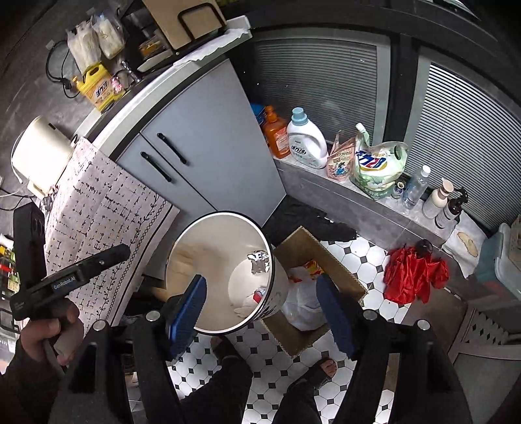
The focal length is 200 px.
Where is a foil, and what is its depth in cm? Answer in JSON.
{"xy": [259, 261], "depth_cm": 53.7}
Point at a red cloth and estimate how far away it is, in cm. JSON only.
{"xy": [413, 274], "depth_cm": 62.2}
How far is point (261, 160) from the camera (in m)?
0.79
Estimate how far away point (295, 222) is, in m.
1.04
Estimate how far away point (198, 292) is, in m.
0.10
